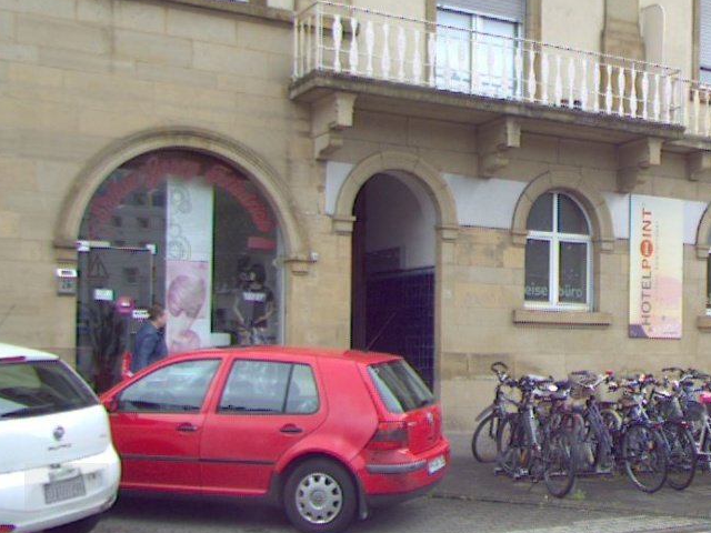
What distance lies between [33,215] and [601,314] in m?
8.32

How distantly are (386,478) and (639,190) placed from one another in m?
9.99

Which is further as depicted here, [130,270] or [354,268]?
[130,270]

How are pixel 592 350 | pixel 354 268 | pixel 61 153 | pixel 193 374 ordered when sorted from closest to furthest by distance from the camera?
1. pixel 193 374
2. pixel 61 153
3. pixel 592 350
4. pixel 354 268

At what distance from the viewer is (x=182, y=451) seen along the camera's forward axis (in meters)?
9.20

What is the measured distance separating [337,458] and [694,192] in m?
11.1

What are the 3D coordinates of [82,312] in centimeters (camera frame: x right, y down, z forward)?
(-450, 77, 1930)

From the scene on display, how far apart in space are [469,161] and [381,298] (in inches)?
127

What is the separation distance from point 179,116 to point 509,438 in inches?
232

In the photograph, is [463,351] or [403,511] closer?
[403,511]

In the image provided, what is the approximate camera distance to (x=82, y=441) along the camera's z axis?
823 centimetres

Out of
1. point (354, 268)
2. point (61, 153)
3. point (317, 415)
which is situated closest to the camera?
point (317, 415)

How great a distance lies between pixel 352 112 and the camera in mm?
15366

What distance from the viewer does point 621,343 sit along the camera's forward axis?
669 inches

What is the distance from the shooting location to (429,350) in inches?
620

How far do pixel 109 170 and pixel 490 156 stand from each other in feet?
17.0

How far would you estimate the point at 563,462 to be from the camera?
10.4m

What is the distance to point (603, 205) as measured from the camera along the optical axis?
1694cm

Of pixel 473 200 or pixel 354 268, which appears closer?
pixel 473 200

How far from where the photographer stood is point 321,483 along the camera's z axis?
28.8 ft

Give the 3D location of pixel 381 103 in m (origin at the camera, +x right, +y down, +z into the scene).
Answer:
(0.40, -2.14, 15.34)

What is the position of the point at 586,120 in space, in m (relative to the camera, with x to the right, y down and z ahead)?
(3.38, -2.06, 15.85)

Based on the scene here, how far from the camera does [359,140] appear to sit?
15.4 m
